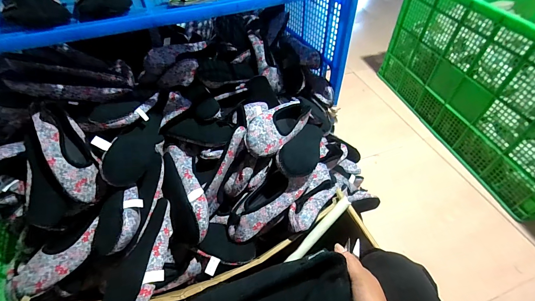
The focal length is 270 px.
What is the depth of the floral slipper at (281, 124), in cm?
69.7
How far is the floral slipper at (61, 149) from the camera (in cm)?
59.5
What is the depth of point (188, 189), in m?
0.61
